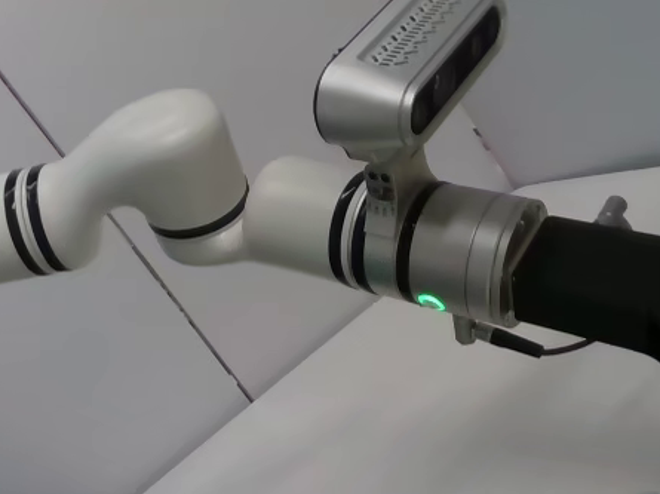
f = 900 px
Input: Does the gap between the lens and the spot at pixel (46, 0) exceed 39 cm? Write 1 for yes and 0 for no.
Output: 1
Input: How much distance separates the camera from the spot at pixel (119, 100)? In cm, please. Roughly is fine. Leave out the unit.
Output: 91
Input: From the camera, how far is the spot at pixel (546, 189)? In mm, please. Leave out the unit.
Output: 992
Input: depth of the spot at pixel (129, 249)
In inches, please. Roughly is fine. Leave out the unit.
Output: 36
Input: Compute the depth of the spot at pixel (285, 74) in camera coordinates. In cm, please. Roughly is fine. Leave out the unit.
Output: 98
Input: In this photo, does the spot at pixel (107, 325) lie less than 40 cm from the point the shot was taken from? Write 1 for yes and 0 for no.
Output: 0
